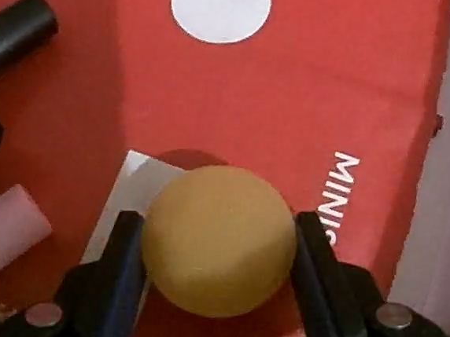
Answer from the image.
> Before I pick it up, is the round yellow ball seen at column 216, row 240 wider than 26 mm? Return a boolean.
true
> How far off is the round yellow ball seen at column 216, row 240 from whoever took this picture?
about 11 cm
